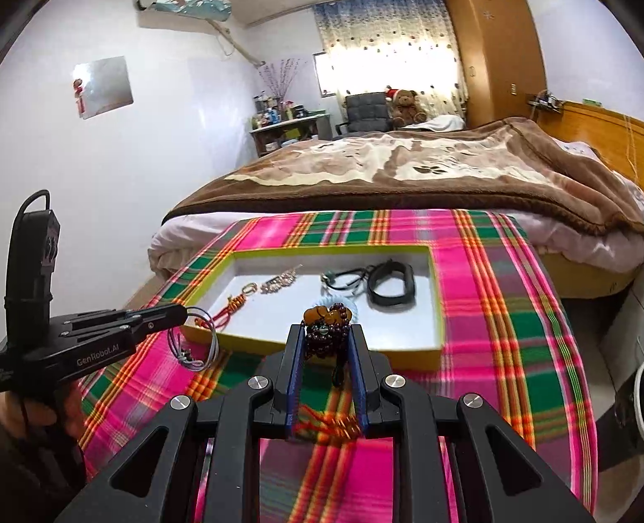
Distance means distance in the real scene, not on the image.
What distance is there between the spot at pixel (325, 66) and the spot at pixel (284, 271)? Reply in plain English. -> The straight-line distance between the spot at pixel (325, 66) and the spot at pixel (284, 271) is 2717mm.
Can you see whether the spot at pixel (245, 73) or the spot at pixel (284, 271) is farther from the camera? Reply in plain English. -> Checking the spot at pixel (245, 73) against the spot at pixel (284, 271), the farther from the camera turns out to be the spot at pixel (245, 73).
Depth order question: does the spot at pixel (272, 122) come after the spot at pixel (499, 141) going away from the camera? -> Yes.
Could you estimate how far the spot at pixel (306, 440) is from the camera? Reply in plain English. -> The depth of the spot at pixel (306, 440) is 158mm.
Depth estimate for the spot at pixel (282, 216), please. Reply in plain English. -> In this image, the depth of the spot at pixel (282, 216) is roughly 518mm.
The spot at pixel (499, 141) from the spot at pixel (272, 122), distance? Reply in plain English. -> Measured point to point, the spot at pixel (499, 141) and the spot at pixel (272, 122) are 2110mm apart.
What is the depth value of the spot at pixel (325, 66)? Reply in plain English. -> The photo places the spot at pixel (325, 66) at a depth of 2116mm.
Estimate the true distance between the spot at pixel (245, 73) and the spot at pixel (282, 216). Reply in plain English. -> The spot at pixel (245, 73) and the spot at pixel (282, 216) are 2574mm apart.
